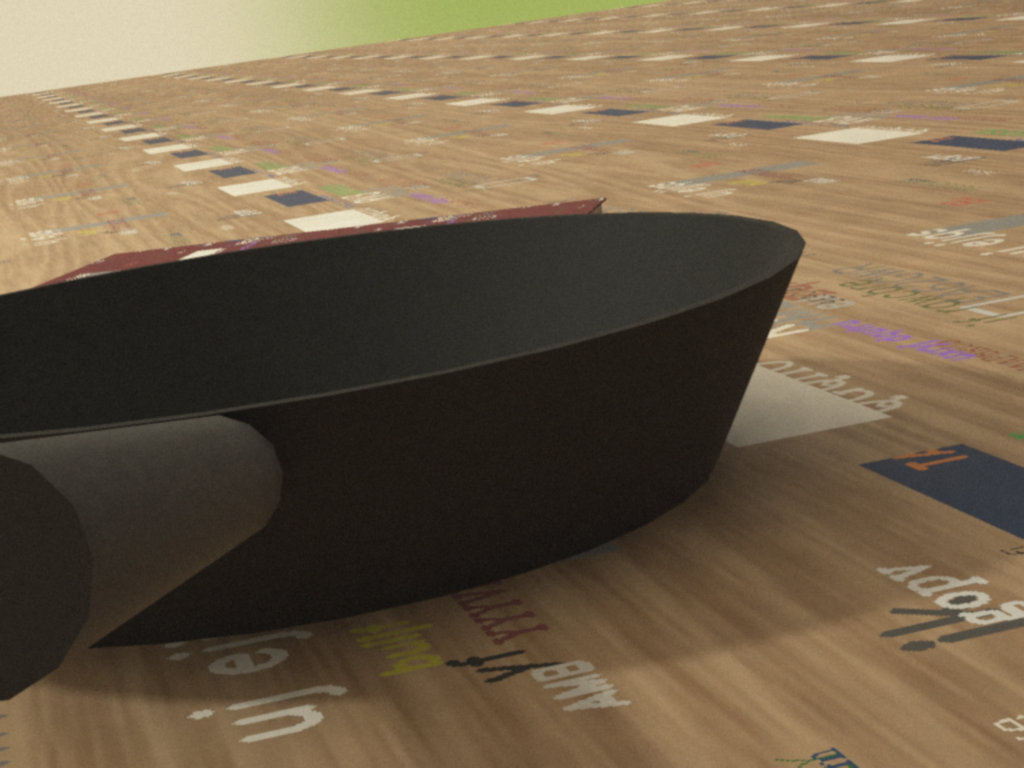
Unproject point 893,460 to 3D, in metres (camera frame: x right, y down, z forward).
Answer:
(0.079, 0.016, 0.431)

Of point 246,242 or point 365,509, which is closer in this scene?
point 365,509

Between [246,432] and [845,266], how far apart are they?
1.294ft

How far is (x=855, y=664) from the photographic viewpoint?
12.37 inches

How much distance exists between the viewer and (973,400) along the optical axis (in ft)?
1.557

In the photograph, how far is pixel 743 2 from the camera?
13.612 feet

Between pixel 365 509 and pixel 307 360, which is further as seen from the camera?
pixel 307 360

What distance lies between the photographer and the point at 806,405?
493 mm

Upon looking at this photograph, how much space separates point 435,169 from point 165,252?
1.391 ft

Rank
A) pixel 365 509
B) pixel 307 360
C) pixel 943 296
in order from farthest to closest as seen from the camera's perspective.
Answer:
pixel 943 296
pixel 307 360
pixel 365 509

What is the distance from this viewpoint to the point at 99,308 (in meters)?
0.556

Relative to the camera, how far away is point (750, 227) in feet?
1.590

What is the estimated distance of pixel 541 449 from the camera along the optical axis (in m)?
0.369

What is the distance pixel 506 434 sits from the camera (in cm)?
36.3

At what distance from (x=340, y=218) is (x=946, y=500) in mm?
702

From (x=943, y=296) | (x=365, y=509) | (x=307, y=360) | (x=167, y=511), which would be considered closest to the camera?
(x=167, y=511)

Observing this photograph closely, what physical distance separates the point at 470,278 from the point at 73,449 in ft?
1.182

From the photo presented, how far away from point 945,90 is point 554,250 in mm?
854

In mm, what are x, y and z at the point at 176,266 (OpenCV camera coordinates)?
(-91, -32, 567)

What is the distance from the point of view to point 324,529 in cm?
36.0

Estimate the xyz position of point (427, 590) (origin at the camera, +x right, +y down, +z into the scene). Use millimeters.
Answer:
(-15, 37, 377)

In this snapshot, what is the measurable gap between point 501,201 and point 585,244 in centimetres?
50.6
